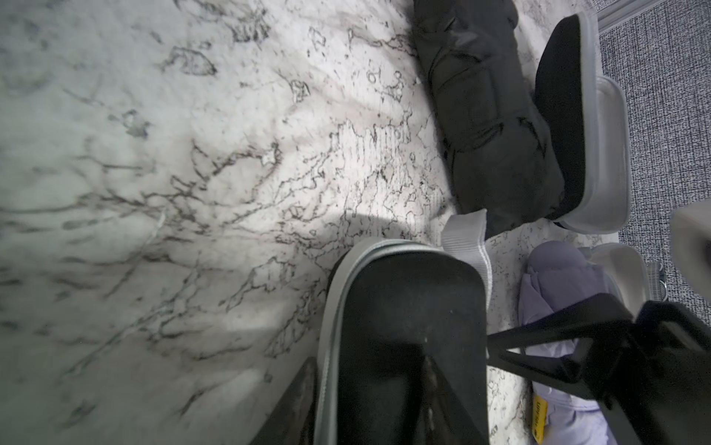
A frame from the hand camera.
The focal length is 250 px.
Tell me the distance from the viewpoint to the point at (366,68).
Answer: Approx. 12.6cm
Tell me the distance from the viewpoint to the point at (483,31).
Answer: Approx. 12.6cm
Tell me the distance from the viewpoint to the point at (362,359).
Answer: Approx. 7.9cm
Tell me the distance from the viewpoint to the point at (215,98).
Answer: Approx. 8.4cm
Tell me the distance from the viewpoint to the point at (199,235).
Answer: Approx. 7.9cm
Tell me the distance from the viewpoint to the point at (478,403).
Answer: Approx. 9.8cm
